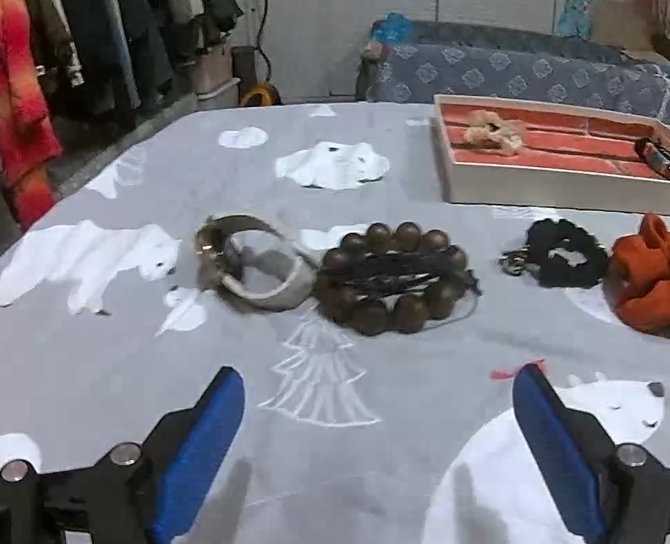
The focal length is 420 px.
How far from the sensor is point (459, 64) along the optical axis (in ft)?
4.59

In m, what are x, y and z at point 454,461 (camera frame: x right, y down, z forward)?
(0.046, 0.077, 0.152)

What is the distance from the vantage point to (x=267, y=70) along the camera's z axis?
3137 millimetres

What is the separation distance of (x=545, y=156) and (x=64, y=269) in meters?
0.46

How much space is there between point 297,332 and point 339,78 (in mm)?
3545

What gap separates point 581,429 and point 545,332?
140 millimetres

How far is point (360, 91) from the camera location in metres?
3.00

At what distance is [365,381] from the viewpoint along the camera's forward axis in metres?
0.19

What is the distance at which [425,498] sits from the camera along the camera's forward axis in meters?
0.14

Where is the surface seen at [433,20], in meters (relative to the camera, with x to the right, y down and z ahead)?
(0.766, -2.064, 2.957)

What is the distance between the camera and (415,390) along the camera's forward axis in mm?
184

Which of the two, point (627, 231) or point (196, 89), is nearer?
point (627, 231)

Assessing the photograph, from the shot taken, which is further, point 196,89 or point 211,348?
point 196,89

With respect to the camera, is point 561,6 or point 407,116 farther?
point 561,6

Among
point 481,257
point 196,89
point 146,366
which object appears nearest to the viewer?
point 146,366

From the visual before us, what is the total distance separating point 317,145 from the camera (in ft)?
1.41

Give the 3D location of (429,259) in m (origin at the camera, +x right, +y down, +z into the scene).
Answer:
(0.051, -0.007, 0.224)

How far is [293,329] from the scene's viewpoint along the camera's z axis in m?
0.22

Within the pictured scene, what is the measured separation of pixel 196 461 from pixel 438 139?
0.43 meters

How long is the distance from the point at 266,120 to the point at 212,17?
2.14 m

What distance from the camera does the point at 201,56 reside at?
242.4cm

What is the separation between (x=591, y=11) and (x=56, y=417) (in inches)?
159.85

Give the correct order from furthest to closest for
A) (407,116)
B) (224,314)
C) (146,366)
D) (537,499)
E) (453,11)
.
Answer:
(453,11) → (407,116) → (224,314) → (146,366) → (537,499)
